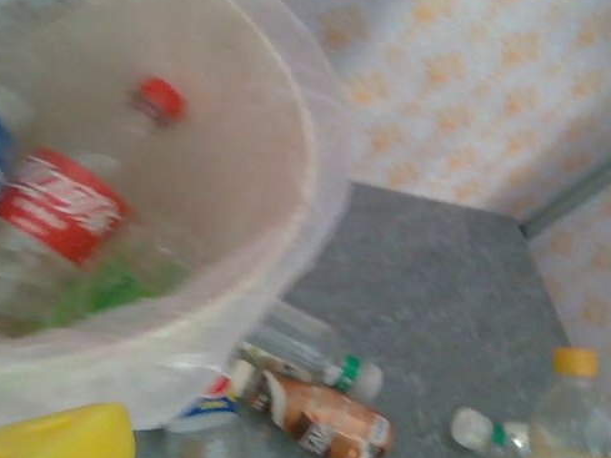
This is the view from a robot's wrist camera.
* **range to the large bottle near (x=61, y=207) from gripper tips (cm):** 24.0
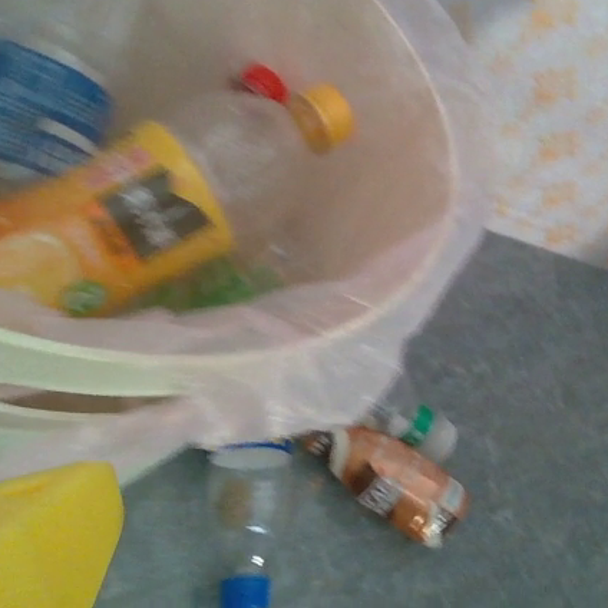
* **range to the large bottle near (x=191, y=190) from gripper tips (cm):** 15.8
